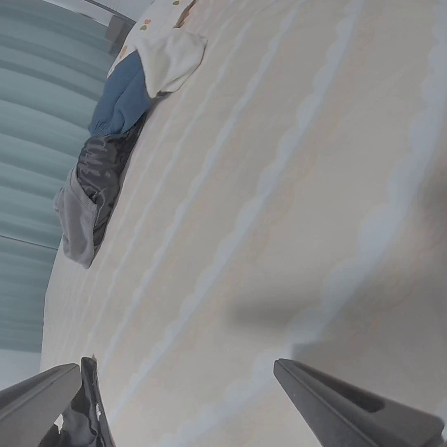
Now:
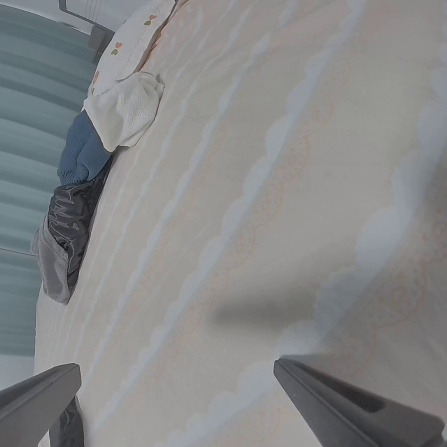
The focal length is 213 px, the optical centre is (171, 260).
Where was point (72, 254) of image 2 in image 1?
[102, 204]
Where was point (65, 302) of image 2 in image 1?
[87, 263]
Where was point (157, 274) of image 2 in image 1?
[239, 156]
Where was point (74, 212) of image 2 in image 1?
[106, 159]
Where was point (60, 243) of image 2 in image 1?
[89, 194]
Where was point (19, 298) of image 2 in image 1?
[27, 290]
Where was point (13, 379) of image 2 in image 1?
[17, 374]
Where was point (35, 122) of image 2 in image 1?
[50, 109]
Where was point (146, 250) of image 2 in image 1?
[216, 147]
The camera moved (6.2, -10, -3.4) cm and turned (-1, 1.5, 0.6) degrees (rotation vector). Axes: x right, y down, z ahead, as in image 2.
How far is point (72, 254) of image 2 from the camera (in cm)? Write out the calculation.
Same point in image 1: (102, 204)
Lens distortion: too large to triangulate
Depth by eye ≈ 41.8 cm
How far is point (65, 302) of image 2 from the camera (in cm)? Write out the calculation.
Same point in image 1: (87, 263)
Lens distortion: too large to triangulate
Depth by eye ≈ 48.5 cm
